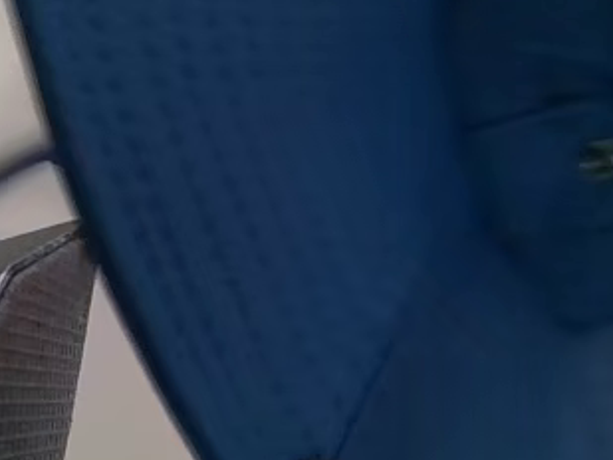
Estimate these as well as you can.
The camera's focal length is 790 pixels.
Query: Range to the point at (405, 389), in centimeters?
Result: 11.9
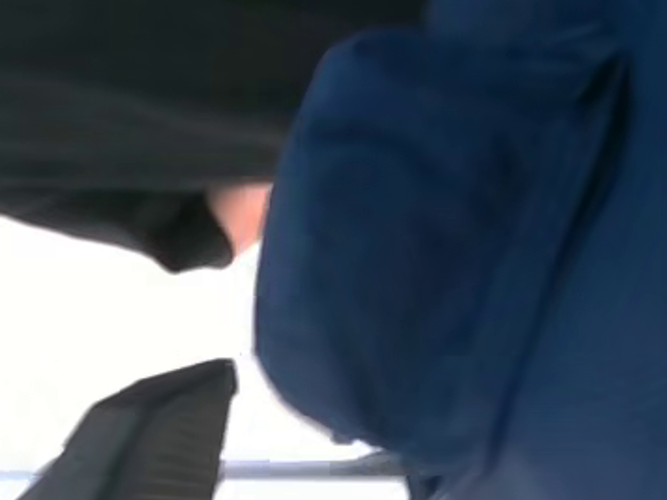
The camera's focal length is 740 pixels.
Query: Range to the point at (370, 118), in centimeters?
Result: 23.5
